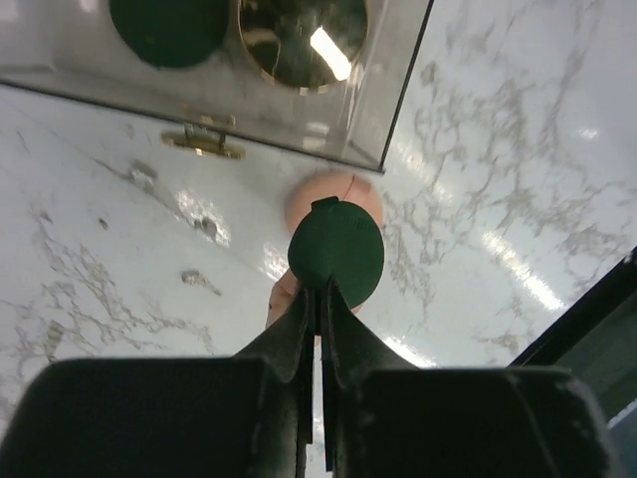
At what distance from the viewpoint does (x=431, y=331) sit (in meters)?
0.303

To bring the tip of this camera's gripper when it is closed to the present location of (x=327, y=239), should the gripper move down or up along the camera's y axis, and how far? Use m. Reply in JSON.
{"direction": "up", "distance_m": 0.019}

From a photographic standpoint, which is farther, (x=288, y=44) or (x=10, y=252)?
(x=10, y=252)

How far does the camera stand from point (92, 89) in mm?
199

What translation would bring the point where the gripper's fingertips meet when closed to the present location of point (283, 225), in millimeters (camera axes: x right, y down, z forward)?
(-24, -28, 97)

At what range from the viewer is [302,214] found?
0.236 metres

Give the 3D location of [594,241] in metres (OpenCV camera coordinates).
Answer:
(0.210, 0.001, 0.301)

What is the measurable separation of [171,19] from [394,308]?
0.734 ft

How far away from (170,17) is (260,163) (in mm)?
84

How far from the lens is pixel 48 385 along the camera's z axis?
0.109 ft

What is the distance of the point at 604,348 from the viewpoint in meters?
0.346

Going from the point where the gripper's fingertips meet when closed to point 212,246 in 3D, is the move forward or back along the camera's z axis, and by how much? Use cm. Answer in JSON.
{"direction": "forward", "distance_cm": 9.3}

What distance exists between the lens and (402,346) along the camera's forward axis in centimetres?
30.3

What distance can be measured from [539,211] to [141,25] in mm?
273

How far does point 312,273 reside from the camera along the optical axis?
0.139m

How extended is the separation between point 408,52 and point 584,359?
0.311m

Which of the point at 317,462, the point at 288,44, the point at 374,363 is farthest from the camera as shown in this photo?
the point at 288,44

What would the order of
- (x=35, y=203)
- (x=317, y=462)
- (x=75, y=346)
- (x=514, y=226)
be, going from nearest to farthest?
(x=317, y=462) < (x=35, y=203) < (x=75, y=346) < (x=514, y=226)

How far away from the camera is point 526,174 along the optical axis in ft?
0.875

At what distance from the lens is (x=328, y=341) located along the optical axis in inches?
3.52

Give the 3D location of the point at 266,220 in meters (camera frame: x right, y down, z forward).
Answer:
(-0.036, -0.012, 0.243)

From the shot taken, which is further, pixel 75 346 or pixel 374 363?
pixel 75 346

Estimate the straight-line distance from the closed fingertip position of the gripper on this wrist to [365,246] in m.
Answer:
0.024

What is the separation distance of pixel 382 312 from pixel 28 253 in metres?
0.227

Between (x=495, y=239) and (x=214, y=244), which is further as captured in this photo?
(x=495, y=239)

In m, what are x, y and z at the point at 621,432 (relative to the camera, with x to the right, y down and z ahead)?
(0.305, 0.197, 0.397)

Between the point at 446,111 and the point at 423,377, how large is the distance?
0.234 metres
